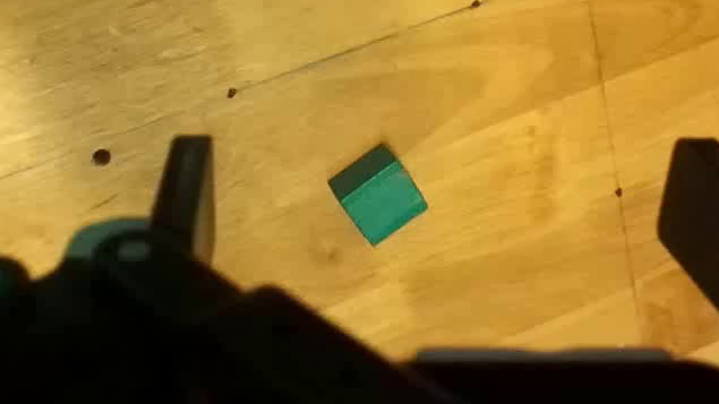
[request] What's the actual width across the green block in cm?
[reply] approx. 4.0 centimetres
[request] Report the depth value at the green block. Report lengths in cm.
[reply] approx. 46.6 centimetres
